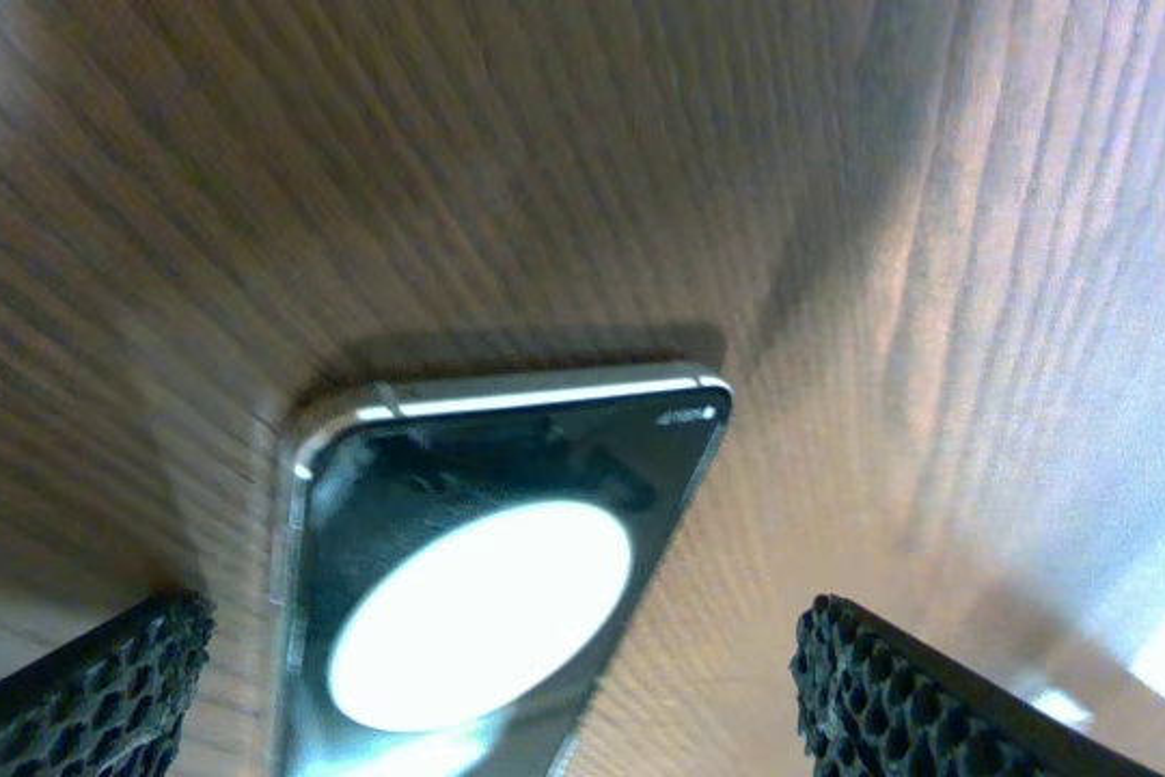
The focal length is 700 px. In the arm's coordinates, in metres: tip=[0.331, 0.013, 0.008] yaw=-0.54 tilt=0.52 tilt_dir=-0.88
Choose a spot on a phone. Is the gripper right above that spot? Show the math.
Phone: at (490, 493)
Spot straight below the gripper: (449, 565)
Gap right in the image ≈ 0.007 m
Gap up in the image ≈ 0.012 m
Image right, in the arm's axes = (cos(yaw), sin(yaw)) = (cos(-0.54), sin(-0.54)) = (0.858, -0.514)
Image up, in the arm's axes = (-sin(yaw), cos(yaw)) = (0.514, 0.858)
Move = gap right × image right + gap up × image up = 0.007 × (0.858, -0.514) + 0.012 × (0.514, 0.858) = (0.012, 0.007) m
Goal = tip + move = (0.331, 0.013) + (0.012, 0.007) = (0.343, 0.020) m
Distance to move = √(0.012² + 0.007²) = 0.014 m
Lined up (within 0.02 m)? 0.014 < 0.02, so yes
